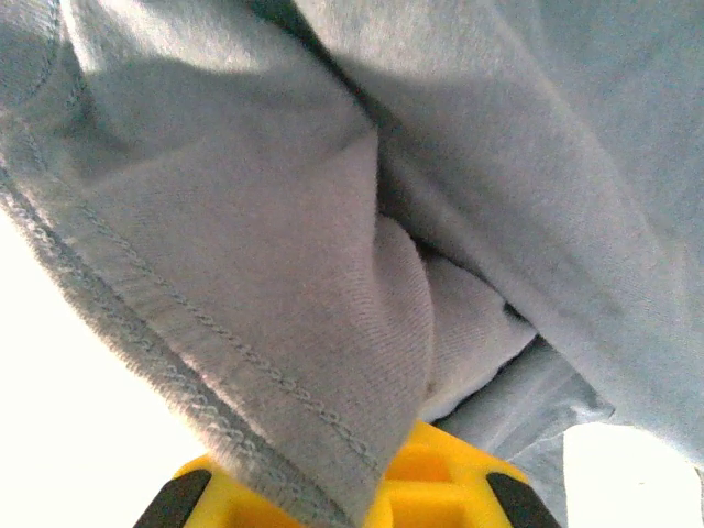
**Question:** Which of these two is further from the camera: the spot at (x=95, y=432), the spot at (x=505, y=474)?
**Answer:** spot at (x=95, y=432)

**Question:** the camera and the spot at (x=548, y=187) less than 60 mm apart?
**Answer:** no

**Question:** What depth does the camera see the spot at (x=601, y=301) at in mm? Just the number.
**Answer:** 123

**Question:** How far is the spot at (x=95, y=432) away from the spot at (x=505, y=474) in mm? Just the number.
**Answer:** 128

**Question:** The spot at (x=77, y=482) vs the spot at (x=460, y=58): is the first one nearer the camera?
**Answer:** no

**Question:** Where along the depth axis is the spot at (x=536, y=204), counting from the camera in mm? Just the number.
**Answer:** 106

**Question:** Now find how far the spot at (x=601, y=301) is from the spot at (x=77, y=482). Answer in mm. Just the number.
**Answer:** 170

